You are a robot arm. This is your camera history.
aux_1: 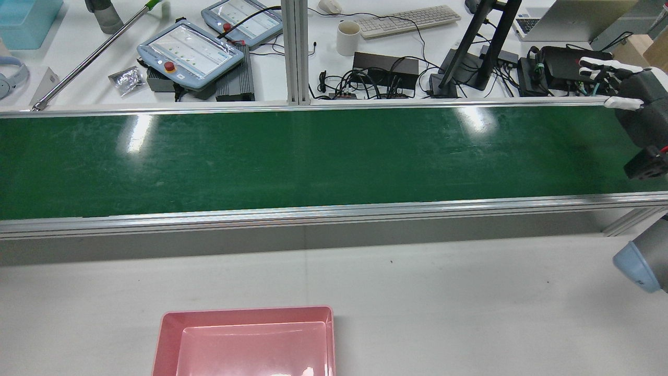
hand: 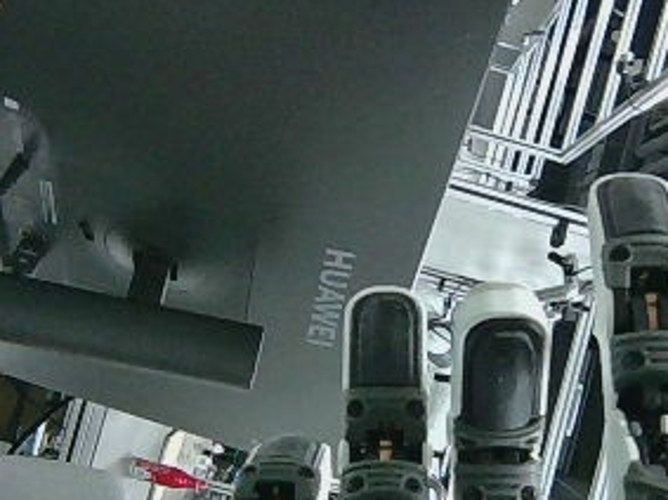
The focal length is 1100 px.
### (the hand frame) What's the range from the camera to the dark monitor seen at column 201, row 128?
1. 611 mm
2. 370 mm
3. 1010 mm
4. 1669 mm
1

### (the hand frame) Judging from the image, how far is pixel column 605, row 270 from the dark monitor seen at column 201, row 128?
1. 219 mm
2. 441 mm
2

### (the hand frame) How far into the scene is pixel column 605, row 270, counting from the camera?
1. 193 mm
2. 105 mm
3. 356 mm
1

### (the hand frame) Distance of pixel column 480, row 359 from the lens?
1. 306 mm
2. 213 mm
2

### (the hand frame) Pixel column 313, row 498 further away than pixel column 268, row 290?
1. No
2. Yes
1

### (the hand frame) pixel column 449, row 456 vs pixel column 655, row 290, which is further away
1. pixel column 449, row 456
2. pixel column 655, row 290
1

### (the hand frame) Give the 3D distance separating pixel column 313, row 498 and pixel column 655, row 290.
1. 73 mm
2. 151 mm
1

